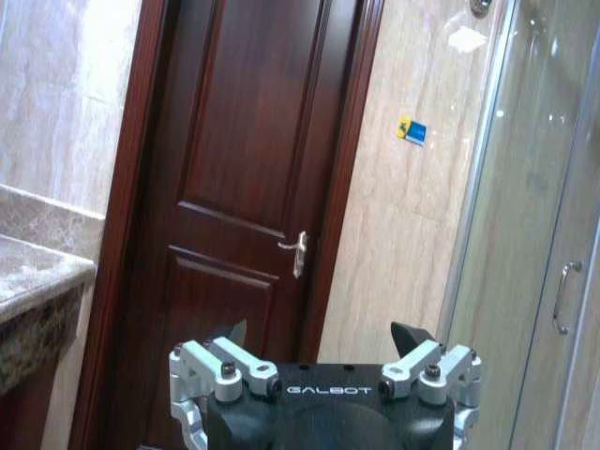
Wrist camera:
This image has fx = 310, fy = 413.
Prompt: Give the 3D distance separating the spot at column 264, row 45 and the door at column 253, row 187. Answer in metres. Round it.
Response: Roughly 0.43 m

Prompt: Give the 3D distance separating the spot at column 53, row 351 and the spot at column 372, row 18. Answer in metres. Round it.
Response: Roughly 1.39 m

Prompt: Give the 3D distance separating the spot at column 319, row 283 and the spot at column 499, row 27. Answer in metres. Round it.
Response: Roughly 1.11 m

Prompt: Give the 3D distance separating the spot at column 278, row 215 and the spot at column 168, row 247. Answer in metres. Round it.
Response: Roughly 0.44 m

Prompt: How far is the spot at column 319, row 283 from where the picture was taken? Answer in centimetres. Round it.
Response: Roughly 118 cm

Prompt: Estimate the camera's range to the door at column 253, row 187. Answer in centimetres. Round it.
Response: Roughly 124 cm

